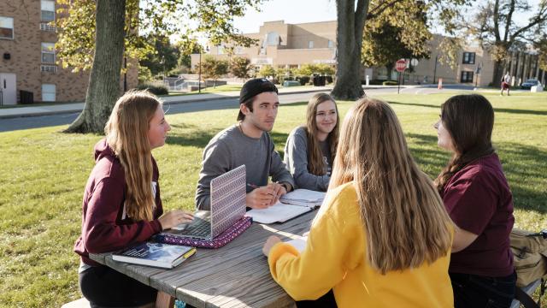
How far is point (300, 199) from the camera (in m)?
3.578
